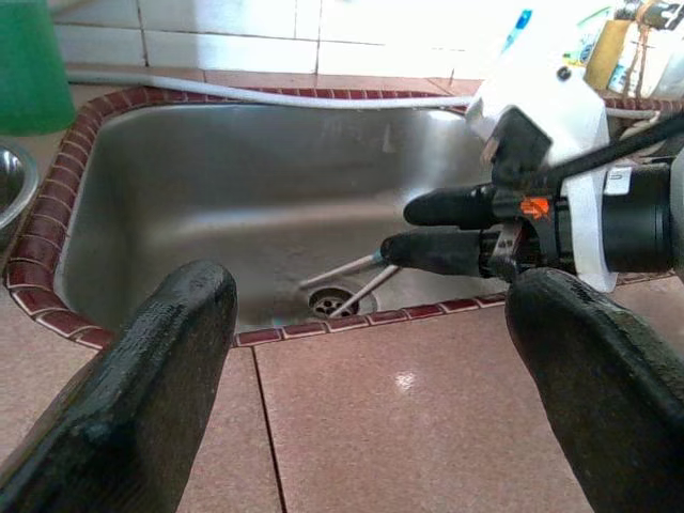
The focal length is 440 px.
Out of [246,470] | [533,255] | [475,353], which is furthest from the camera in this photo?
[533,255]

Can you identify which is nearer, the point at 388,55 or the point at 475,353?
the point at 475,353

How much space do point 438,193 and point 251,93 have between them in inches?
9.80

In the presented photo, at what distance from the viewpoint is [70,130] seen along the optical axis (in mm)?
308

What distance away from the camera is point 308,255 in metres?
0.477

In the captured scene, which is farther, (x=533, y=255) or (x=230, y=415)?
(x=533, y=255)

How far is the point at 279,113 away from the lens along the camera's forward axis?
434mm

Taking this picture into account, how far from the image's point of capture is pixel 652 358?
0.210 feet

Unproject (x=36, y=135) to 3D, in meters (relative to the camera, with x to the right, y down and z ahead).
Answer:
(-0.212, -0.083, 0.292)

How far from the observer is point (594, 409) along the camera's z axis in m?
0.071

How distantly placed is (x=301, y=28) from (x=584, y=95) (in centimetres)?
38.6

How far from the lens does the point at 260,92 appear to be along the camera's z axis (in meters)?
0.425

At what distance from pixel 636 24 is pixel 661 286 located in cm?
52.8

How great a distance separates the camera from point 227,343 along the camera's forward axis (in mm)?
94

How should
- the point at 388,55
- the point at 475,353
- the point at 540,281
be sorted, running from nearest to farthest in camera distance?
1. the point at 540,281
2. the point at 475,353
3. the point at 388,55

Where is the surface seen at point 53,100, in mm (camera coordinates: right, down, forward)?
(-201, -107, 294)

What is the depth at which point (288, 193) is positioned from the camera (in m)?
0.494

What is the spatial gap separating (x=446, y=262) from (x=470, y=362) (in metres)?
0.075

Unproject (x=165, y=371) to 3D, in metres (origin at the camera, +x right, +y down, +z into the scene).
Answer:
(-0.027, 0.017, 0.064)

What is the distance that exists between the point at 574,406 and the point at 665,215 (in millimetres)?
128

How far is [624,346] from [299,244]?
1.420 ft

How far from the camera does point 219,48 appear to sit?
458 mm
